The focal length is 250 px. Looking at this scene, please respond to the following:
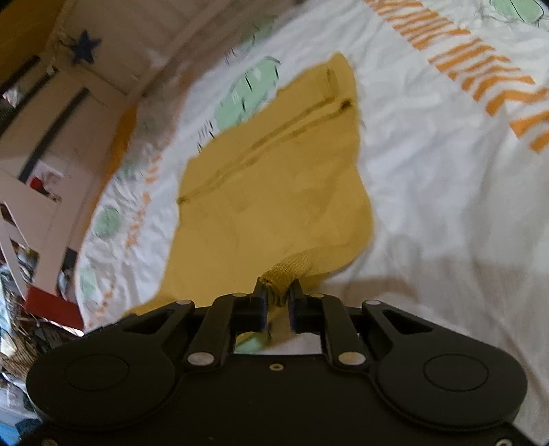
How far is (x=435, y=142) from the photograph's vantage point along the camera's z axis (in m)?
0.203

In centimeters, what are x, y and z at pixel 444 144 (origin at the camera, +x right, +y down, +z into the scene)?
(15.6, -7.4, 19.5)

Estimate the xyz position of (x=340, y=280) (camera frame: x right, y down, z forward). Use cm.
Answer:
(5.3, 4.8, 20.9)

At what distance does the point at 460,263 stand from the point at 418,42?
0.326 metres

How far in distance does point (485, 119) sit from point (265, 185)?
0.281 metres

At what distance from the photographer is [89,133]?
1052mm

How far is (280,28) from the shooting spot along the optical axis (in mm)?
634

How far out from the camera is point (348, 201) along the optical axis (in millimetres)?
237

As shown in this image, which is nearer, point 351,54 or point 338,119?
point 338,119

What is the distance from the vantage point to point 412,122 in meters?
0.230

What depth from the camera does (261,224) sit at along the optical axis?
0.314m

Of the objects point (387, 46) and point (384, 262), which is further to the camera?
point (387, 46)

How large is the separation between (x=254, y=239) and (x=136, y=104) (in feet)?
4.720

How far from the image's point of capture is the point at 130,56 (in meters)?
1.060

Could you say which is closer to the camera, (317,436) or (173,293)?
(317,436)

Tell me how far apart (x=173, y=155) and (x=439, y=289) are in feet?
2.456

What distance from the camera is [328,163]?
0.923ft

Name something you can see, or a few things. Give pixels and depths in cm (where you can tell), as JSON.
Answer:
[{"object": "bed cover", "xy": [446, 205], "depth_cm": 17.7}, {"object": "red box", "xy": [55, 307]}, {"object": "dark star", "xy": [84, 46]}]
